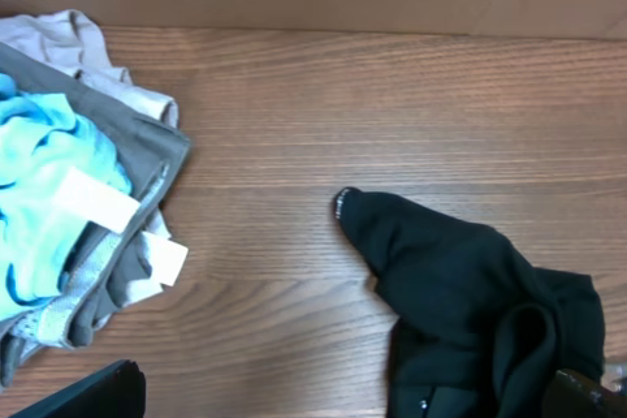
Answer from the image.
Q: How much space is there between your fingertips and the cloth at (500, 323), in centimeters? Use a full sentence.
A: The distance from the fingertips to the cloth at (500, 323) is 28.1 cm.
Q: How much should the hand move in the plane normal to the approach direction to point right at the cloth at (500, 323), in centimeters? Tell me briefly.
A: It's 12.5 cm right and 14.3 cm down.
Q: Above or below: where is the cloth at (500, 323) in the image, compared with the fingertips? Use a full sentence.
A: In the image, the cloth at (500, 323) is above the fingertips.
